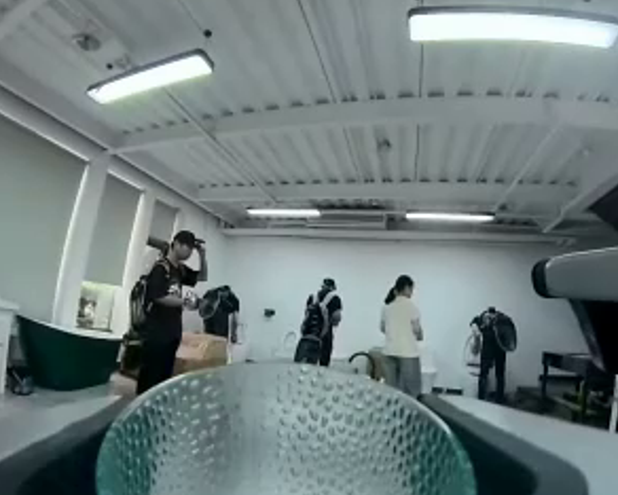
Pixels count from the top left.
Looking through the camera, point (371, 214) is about 4.988 m away.
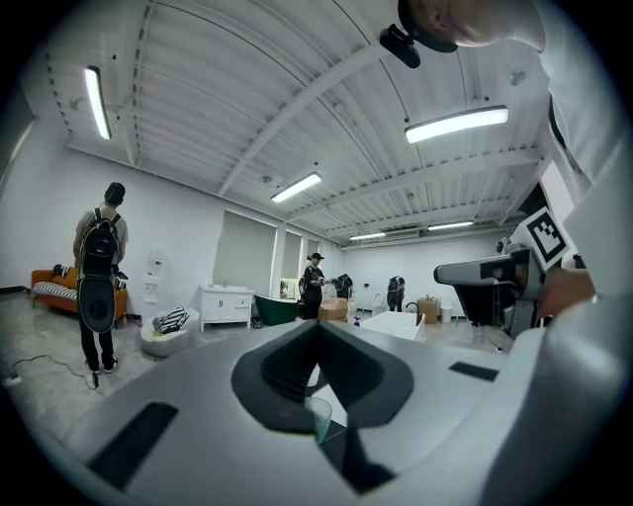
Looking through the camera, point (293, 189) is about 2.341 m away.
